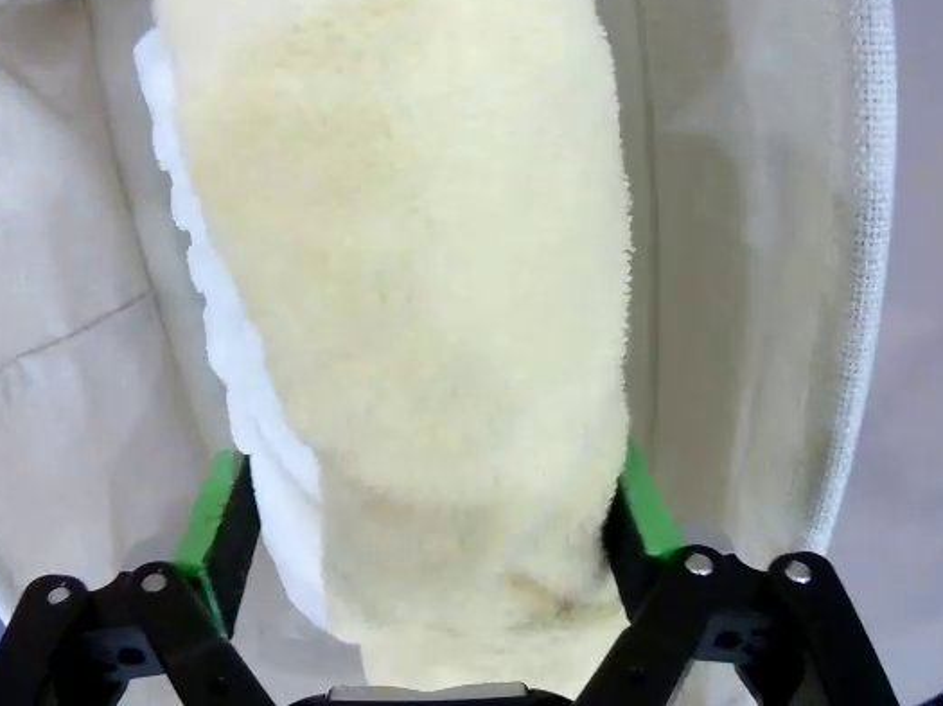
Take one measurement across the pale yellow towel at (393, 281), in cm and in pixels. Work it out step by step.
True span ≈ 6.7 cm
Endpoints: (248, 311), (627, 235)
Apparent span = sqrt((627 - 248)^2 + (311 - 235)^2) = 387 px
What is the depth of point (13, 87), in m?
0.17
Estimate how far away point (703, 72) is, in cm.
18.0
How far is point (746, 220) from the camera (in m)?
0.17
